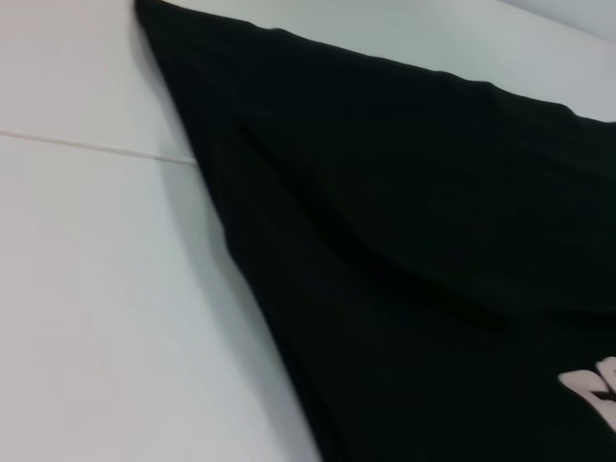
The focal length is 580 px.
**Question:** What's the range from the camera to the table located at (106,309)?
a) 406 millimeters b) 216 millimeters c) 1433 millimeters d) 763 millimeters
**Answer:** b

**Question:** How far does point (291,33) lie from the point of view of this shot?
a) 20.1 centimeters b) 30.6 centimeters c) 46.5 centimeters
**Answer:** c

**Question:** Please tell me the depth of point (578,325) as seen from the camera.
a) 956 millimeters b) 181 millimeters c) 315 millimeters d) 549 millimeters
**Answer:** c

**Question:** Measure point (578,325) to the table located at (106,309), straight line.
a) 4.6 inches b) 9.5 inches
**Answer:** b

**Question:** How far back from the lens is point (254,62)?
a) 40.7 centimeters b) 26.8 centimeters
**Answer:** a

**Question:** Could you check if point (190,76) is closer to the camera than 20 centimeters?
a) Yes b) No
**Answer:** b

